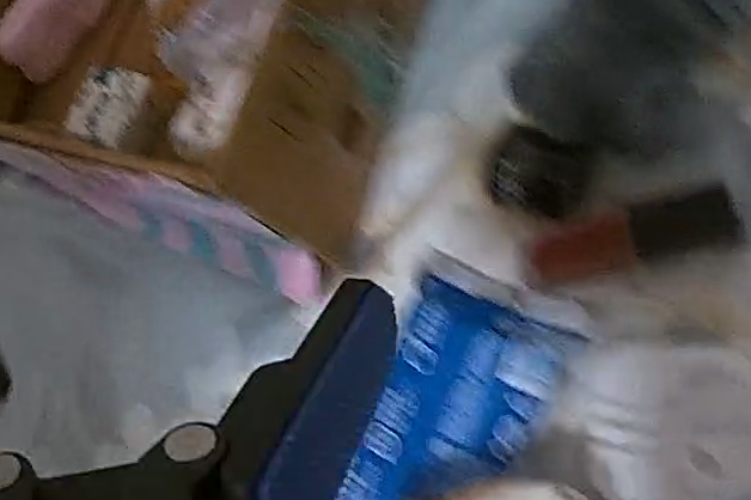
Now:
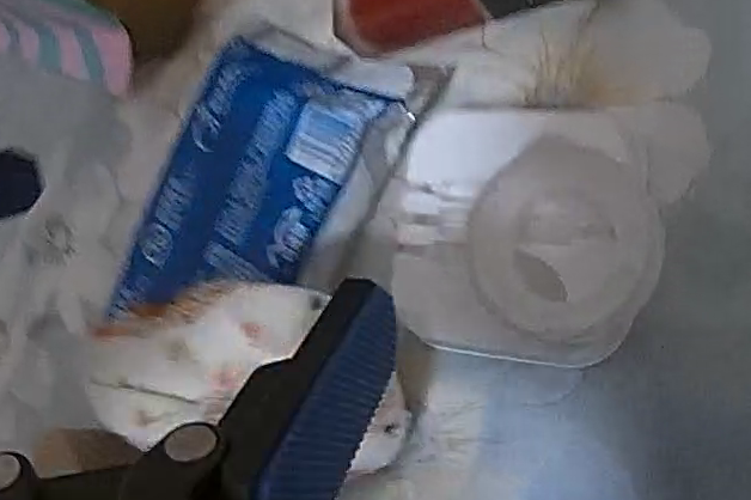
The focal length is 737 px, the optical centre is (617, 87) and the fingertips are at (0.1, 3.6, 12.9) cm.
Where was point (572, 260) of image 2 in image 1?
[721, 447]
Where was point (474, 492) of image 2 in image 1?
out of view
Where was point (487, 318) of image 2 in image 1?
[660, 486]
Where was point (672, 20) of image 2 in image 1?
out of view
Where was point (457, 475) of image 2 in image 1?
out of view
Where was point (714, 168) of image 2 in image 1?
out of view
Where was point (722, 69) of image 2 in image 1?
out of view
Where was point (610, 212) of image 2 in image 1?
[744, 414]
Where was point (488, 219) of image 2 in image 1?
[656, 420]
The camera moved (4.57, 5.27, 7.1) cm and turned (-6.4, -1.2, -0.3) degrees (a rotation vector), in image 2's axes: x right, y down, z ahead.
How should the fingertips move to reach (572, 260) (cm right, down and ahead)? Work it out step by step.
Match in image 1: (721, 447)
Lens distortion: too large to triangulate
Depth by eye ≈ 15.7 cm
Right of the camera = (x − centre x) × depth / focal length = (572 − 617) × 15.7 / 737 = -1.0 cm
Down from the camera = (y − centre y) × depth / focal length = (260 − 87) × 15.7 / 737 = 3.7 cm
From the fingertips = (right, down, depth) − fingertips = (-1.0, 3.7, 15.7) − (0.1, 3.6, 12.9) = (-1.1, 0.1, 2.8) cm
Between the fingers? no
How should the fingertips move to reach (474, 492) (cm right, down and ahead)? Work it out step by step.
Match in image 1: out of view, so can't triangulate
Depth by eye ≈ 14.3 cm
Right of the camera ≈ -3.2 cm
Down from the camera ≈ 9.0 cm
From the fingertips = (right, down, depth) − fingertips = (-3.2, 9.0, 14.3) − (0.1, 3.6, 12.9) = (-3.3, 5.4, 1.4) cm
Between the fingers? no
